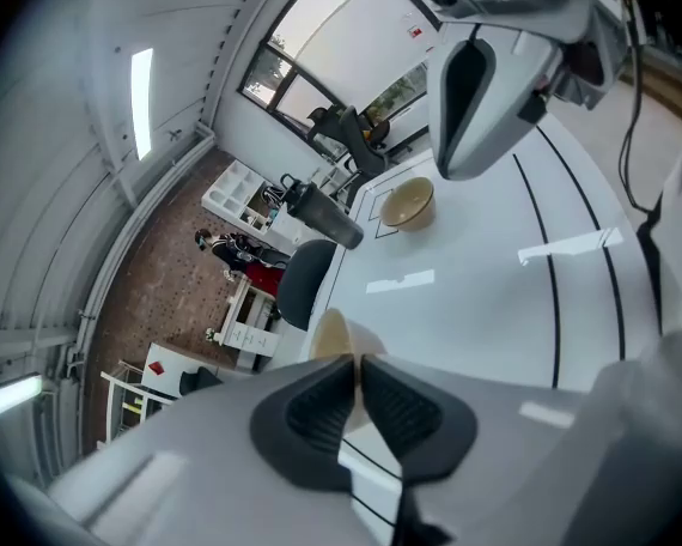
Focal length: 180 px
Straight-line distance, the surface at x=473, y=279 to the surface at x=360, y=316 (cm)? Number only.
Answer:
20.9
Estimate the camera's range to the surface at x=266, y=129. (Unit: cm) Number only.
Answer:
240.2
how far is the surface at x=361, y=298 from the surface at x=314, y=135 in real life
(Unit: cm) Number only.
Answer:
316.9
